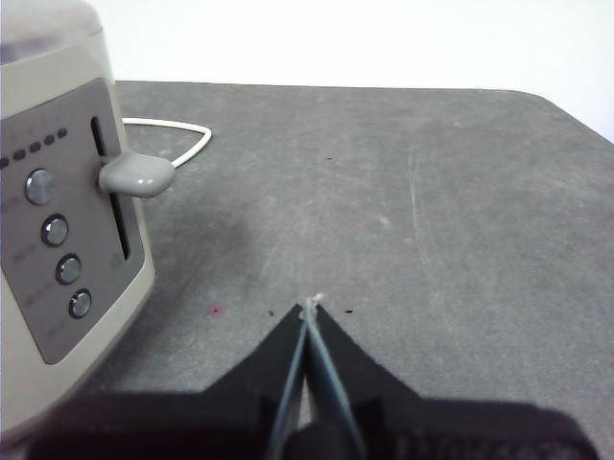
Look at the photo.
The estimated depth of the point at (563, 301) from the camera is 0.31 metres.
The camera depth at the point at (179, 205) is 0.40 metres.
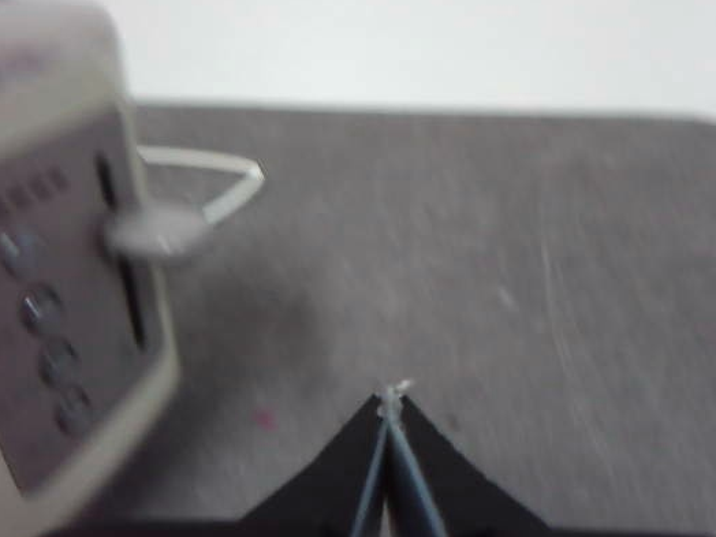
The estimated depth of the point at (396, 69) from the camera is 0.73 metres.
The camera depth at the point at (567, 23) is 0.70 metres.
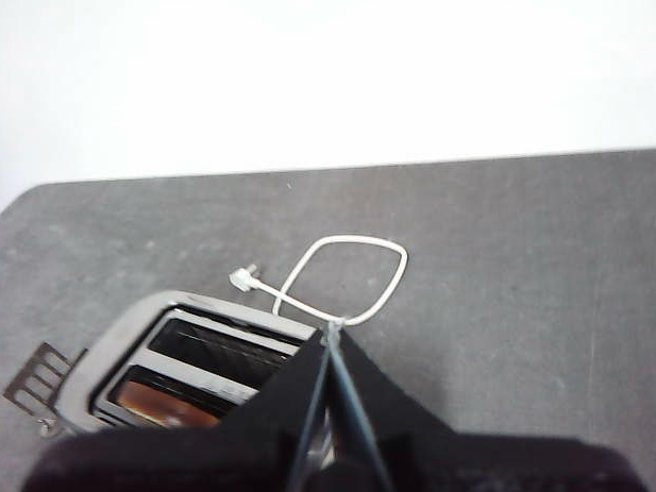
The estimated depth of the point at (104, 204) from the camera is 0.98 metres.
The camera depth at the point at (399, 219) is 0.76 metres.
